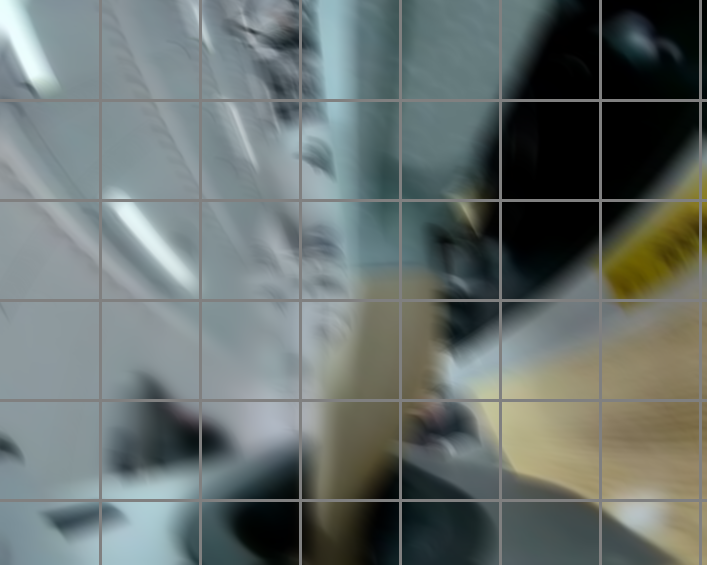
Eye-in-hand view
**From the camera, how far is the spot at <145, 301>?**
1.85m

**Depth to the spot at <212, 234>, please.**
3.46m

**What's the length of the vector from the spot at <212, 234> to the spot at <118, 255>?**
2.07m

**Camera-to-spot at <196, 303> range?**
2.81m

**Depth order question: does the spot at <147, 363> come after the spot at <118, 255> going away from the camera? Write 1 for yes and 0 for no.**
1

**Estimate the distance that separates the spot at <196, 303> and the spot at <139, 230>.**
1.48m

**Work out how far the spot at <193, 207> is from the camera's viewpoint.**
2.99m

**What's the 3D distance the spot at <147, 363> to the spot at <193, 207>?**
2.27m

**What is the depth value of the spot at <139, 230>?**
1.56m

